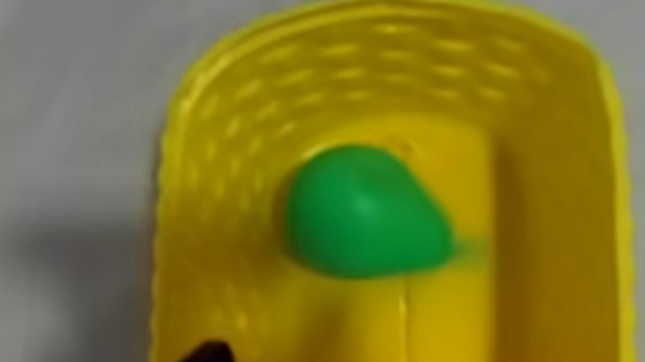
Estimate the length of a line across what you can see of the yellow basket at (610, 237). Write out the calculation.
Real size ≈ 19.2 cm
Edge pixels: (152, 277), (632, 267)
Size in pixels = √((632 - 152)² + (277 - 267)²) = 480 px
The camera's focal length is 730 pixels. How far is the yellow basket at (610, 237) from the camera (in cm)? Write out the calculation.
Depth = focal length × real size / size in pixels = 730 × 19.2 / 480 = 29.2 cm
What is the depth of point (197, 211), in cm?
31.5
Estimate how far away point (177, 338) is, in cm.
28.6
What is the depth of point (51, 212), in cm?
41.0
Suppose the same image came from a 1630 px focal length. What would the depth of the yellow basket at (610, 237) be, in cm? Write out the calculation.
Depth = focal length × real size / size in pixels = 1630 × 19.2 / 480 = 65.2 cm
